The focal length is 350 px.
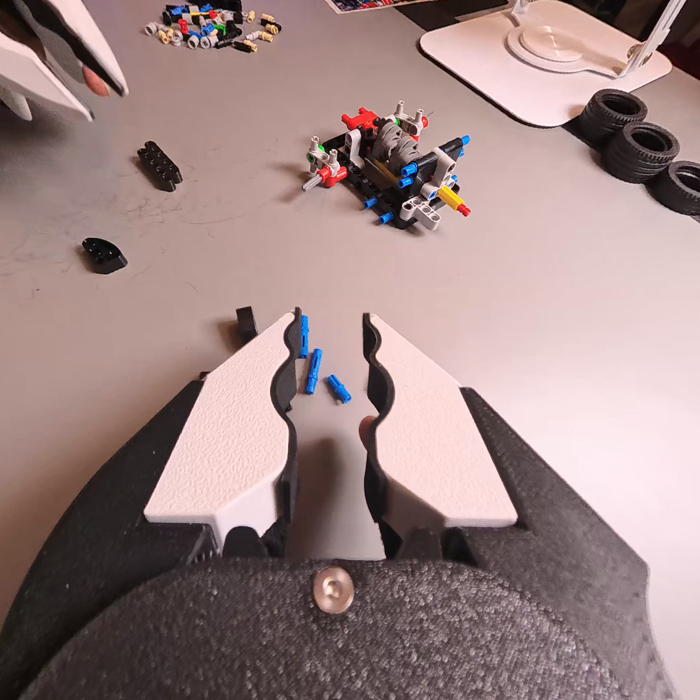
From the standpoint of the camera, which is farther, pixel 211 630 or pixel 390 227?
pixel 390 227

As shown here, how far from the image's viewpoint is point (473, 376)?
18.8cm

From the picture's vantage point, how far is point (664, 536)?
16.2cm

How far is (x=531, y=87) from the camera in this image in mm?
319

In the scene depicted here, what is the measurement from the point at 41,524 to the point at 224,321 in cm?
11.6

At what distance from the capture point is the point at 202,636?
0.044 m

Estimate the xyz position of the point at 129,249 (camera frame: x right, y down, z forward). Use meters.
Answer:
(-0.132, -0.060, 0.201)

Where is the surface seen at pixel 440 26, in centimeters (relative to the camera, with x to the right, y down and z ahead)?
(9.3, -33.6, 36.4)

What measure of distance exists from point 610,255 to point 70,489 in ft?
1.085

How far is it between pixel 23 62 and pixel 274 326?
0.167m

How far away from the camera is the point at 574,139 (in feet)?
0.966

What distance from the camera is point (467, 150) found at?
0.902 ft

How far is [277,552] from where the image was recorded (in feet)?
0.463

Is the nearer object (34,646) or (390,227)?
(34,646)

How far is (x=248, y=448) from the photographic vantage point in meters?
0.075

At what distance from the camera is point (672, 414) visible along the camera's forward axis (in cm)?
19.0

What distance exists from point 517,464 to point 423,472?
0.066ft

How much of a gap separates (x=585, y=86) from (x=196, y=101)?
0.346 m

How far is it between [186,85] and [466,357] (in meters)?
0.310

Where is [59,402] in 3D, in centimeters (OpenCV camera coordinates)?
(-13.8, 2.5, 15.8)
